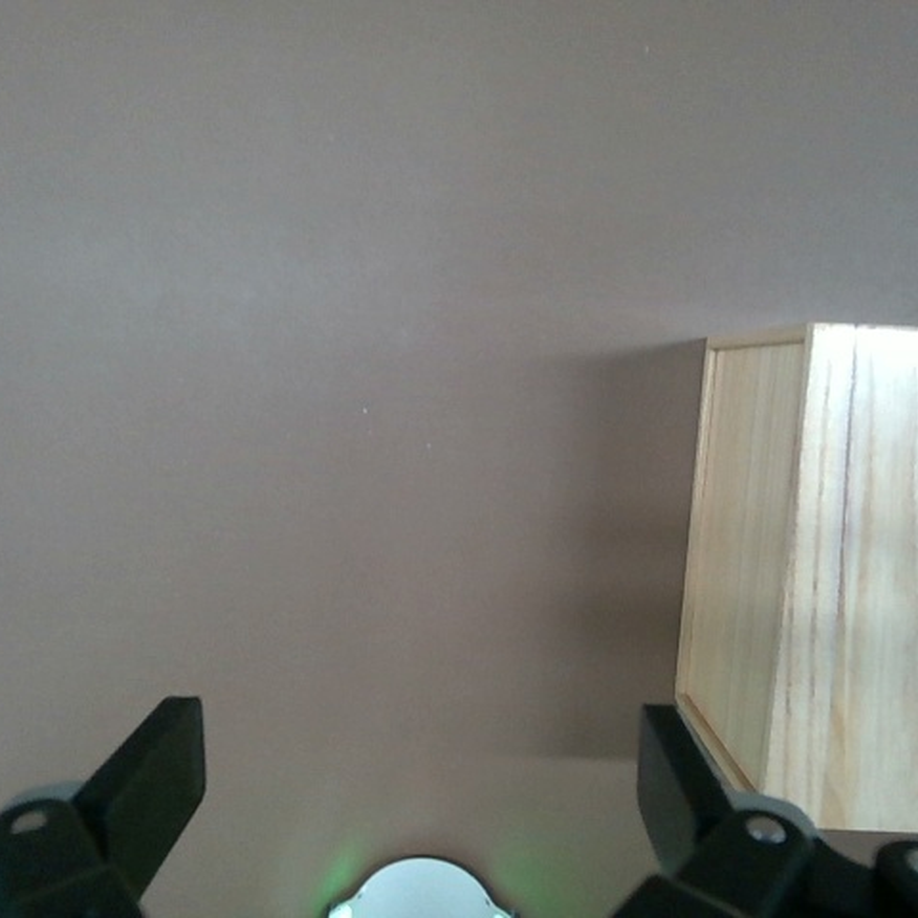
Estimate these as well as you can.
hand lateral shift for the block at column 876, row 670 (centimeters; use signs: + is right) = 28
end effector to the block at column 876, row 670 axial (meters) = 0.32
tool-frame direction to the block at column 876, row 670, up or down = down
